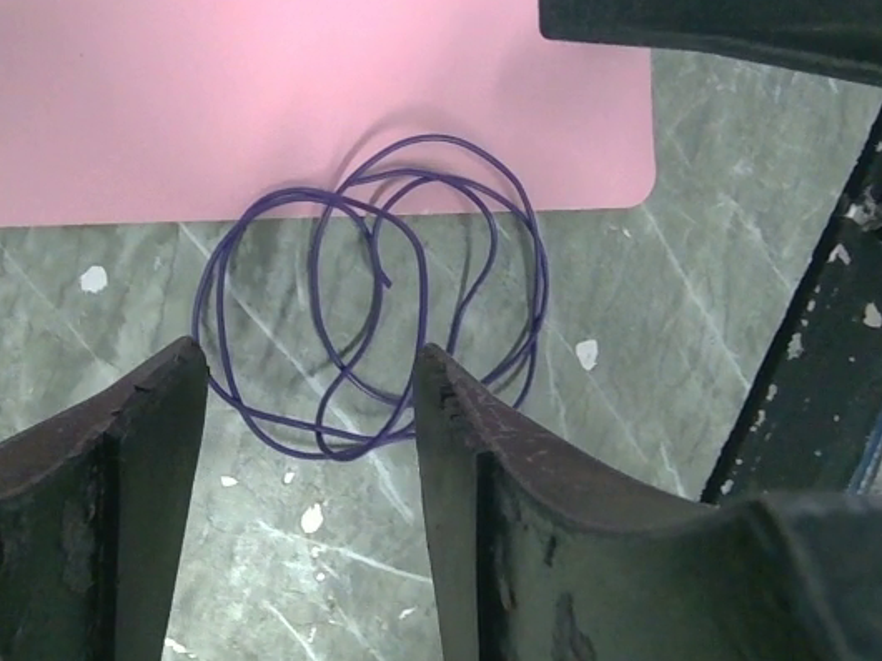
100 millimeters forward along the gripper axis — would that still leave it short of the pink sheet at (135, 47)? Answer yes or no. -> No
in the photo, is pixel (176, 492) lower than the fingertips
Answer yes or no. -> Yes
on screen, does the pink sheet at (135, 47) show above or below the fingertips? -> Above
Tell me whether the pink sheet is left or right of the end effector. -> Left
